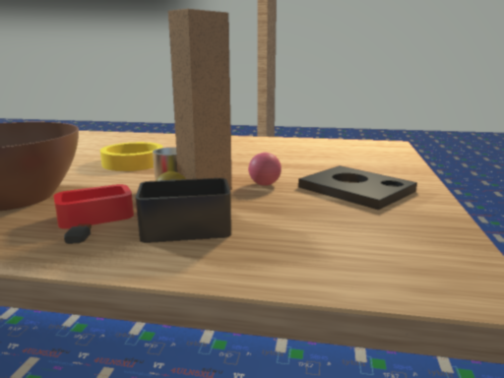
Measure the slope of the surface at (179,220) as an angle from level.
about 90 degrees
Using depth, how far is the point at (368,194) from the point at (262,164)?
about 132 millimetres
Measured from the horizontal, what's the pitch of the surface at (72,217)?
about 90 degrees
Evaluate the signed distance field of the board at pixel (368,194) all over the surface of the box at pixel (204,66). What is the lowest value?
about 84 millimetres
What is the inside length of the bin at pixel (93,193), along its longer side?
about 61 millimetres
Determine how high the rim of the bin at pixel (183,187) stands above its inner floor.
about 40 millimetres
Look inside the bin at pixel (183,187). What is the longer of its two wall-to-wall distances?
about 80 millimetres
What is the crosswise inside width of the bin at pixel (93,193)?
about 33 millimetres
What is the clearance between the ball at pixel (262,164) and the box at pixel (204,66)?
about 25 millimetres
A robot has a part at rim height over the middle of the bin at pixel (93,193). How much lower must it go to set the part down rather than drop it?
about 19 millimetres
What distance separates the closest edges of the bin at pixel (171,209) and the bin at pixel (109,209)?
about 20 millimetres
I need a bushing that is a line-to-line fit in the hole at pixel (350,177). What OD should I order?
about 45 millimetres
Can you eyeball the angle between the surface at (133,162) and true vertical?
about 0 degrees
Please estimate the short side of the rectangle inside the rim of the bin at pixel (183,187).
about 51 millimetres
